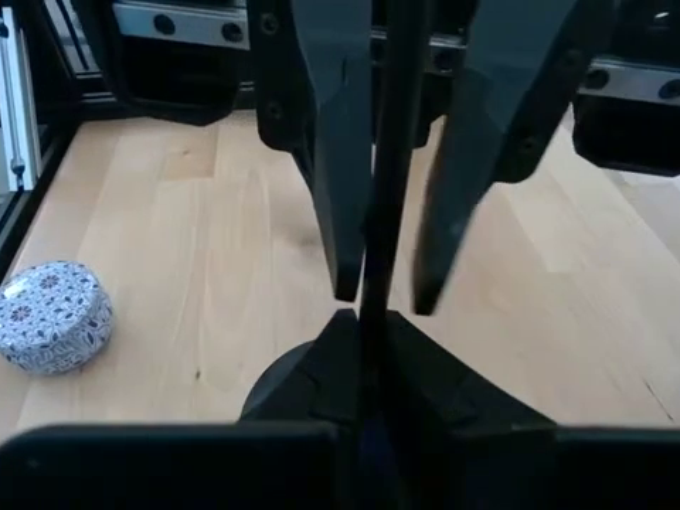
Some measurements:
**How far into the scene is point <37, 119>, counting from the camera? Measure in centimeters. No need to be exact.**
40 cm.

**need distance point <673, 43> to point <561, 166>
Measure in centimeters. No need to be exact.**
30 cm.

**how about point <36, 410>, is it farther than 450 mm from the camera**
No.

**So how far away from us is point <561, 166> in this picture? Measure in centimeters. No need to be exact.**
40 cm.

